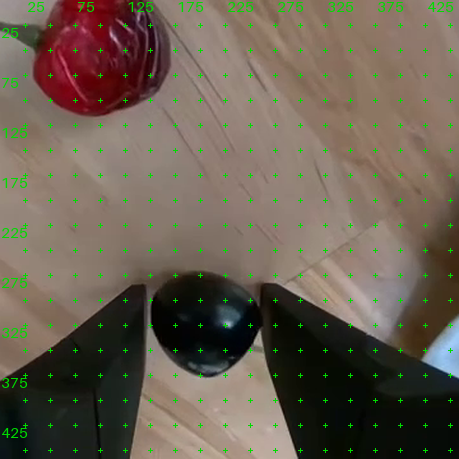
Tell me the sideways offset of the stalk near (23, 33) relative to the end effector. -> 1.5 inches to the left
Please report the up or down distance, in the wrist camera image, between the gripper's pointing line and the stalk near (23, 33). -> 2.5 inches up
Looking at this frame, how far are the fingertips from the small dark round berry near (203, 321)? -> 0.6 inches
